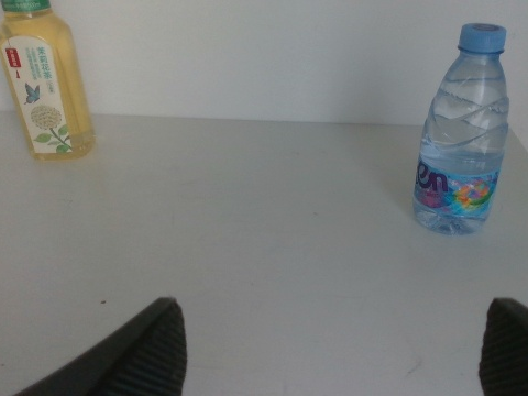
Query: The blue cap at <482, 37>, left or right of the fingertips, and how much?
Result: right 11.1 centimeters
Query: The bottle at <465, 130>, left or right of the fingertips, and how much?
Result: right 11.1 centimeters
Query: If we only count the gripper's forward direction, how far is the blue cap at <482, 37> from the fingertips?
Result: 26.3 centimeters
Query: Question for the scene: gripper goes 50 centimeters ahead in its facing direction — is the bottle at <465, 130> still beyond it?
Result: no
